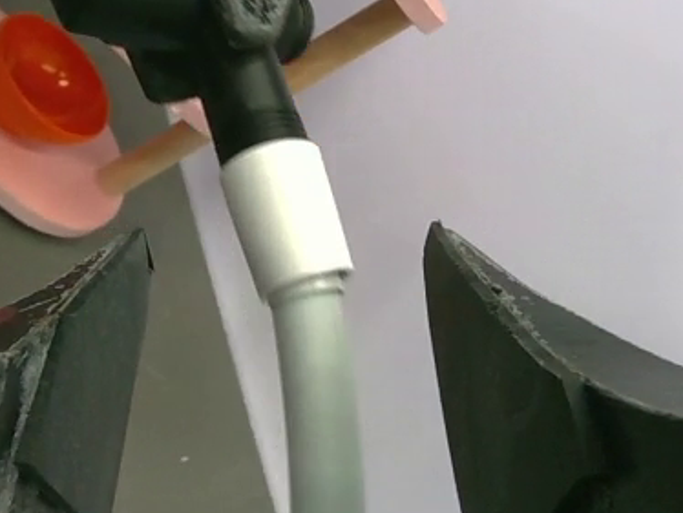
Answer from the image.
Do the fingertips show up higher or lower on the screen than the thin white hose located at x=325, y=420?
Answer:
Higher
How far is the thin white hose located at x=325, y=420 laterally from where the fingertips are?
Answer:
0.7 cm right
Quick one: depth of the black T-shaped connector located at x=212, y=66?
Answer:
16.2 cm
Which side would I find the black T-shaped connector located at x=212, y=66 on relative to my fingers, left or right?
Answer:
Left
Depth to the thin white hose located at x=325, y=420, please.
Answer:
14.2 cm
